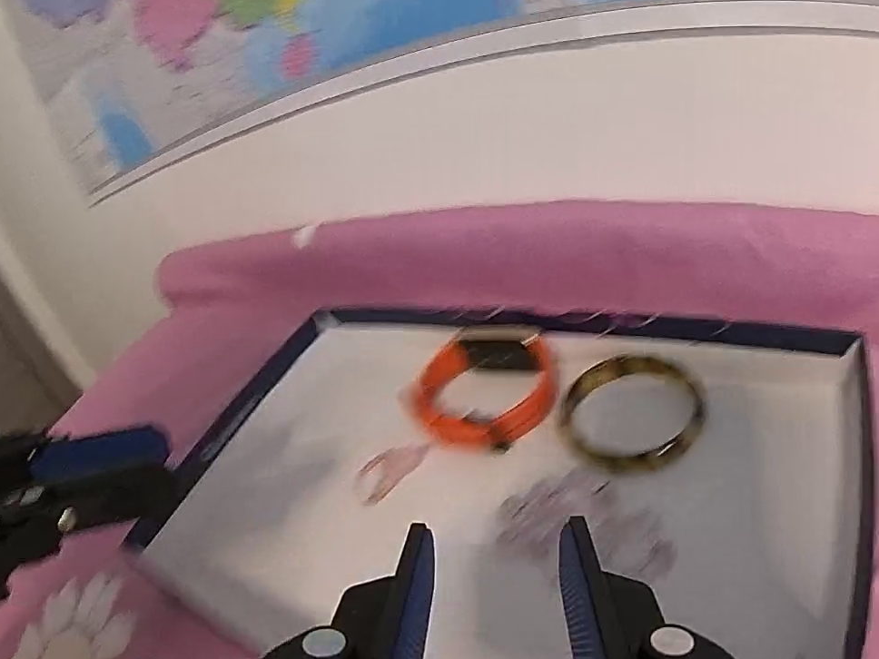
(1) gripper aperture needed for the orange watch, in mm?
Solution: 67 mm
